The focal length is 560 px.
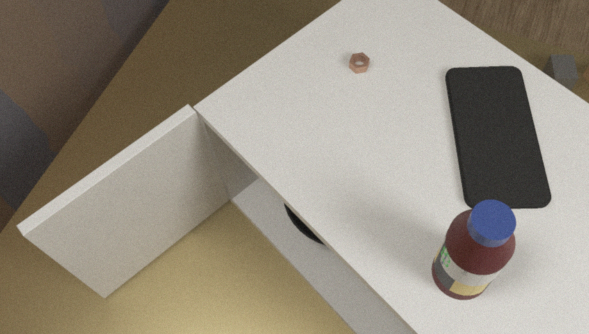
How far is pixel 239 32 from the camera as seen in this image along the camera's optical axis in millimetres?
913

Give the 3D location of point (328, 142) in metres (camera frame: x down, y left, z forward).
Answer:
(-0.024, -0.034, 0.549)

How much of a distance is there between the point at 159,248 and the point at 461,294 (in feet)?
1.336

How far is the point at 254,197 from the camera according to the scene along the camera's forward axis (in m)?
0.753

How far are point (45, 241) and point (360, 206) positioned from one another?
0.311m

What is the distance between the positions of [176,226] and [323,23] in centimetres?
31.1

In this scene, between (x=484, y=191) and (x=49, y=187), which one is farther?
(x=49, y=187)

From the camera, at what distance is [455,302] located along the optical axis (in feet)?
1.533

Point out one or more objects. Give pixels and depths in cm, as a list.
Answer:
- phone (496, 138): 53.1 cm
- block (562, 69): 79.4 cm
- nut (359, 58): 59.2 cm
- bottle (474, 250): 39.2 cm

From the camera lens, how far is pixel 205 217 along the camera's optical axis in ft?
2.459

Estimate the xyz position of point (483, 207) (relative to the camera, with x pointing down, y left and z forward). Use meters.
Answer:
(0.028, -0.130, 0.385)

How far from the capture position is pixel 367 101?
57.0 cm

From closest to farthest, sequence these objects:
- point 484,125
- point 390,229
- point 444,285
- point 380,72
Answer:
point 444,285 → point 390,229 → point 484,125 → point 380,72

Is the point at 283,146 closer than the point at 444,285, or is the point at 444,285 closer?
the point at 444,285

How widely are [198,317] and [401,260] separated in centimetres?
31.3

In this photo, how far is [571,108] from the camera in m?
0.552

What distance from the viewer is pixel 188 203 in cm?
69.4

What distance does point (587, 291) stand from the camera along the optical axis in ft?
1.526
